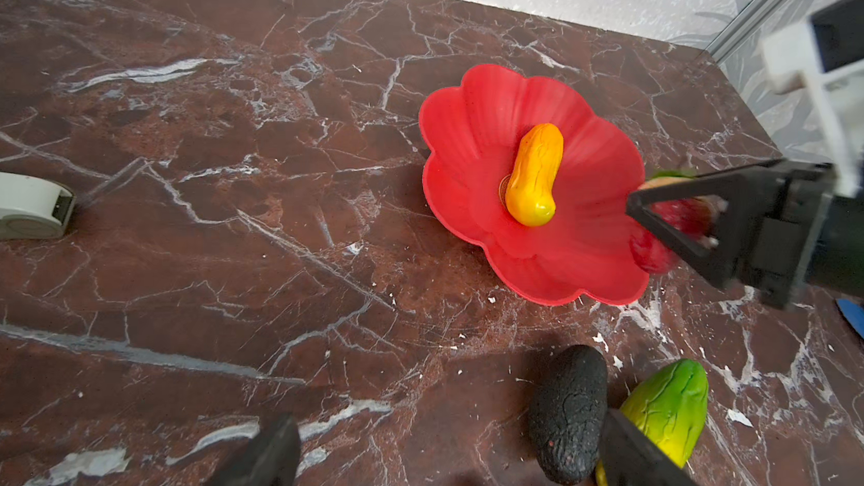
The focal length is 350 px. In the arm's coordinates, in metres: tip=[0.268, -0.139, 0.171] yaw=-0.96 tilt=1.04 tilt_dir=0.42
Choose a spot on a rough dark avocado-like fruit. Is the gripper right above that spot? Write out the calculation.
Rough dark avocado-like fruit: pixel (566, 413)
Where the gripper would land: (368, 449)
Gap right in the picture ≈ 0.120 m
Gap up in the picture ≈ 0.018 m
Picture right, in the arm's axes = (cos(yaw), sin(yaw)) = (cos(-0.96), sin(-0.96)) = (0.574, -0.819)
Picture up, in the arm's axes = (-sin(yaw), cos(yaw)) = (0.819, 0.574)
Move = gap right × picture right + gap up × picture up = 0.120 × (0.574, -0.819) + 0.018 × (0.819, 0.574) = (0.084, -0.088) m
Target = tip + move = (0.268, -0.139) + (0.084, -0.088) = (0.352, -0.227) m
Distance to move = √(0.084² + (-0.088)²) = 0.122 m
Lined up (within 0.02 m)? 0.122 ≥ 0.02, so no
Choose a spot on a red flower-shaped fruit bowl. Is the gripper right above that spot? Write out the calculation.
Red flower-shaped fruit bowl: pixel (559, 261)
Where the gripper would land: (368, 449)
Gap right in the picture ≈ 0.166 m
Gap up in the picture ≈ 0.147 m
Picture right, in the arm's axes = (cos(yaw), sin(yaw)) = (cos(-0.96), sin(-0.96)) = (0.574, -0.819)
Picture up, in the arm's axes = (-sin(yaw), cos(yaw)) = (0.819, 0.574)
Move = gap right × picture right + gap up × picture up = 0.166 × (0.574, -0.819) + 0.147 × (0.819, 0.574) = (0.216, -0.052) m
Target = tip + move = (0.268, -0.139) + (0.216, -0.052) = (0.484, -0.191) m
Distance to move = √(0.216² + (-0.052)²) = 0.222 m
Lined up (within 0.02 m)? 0.222 ≥ 0.02, so no
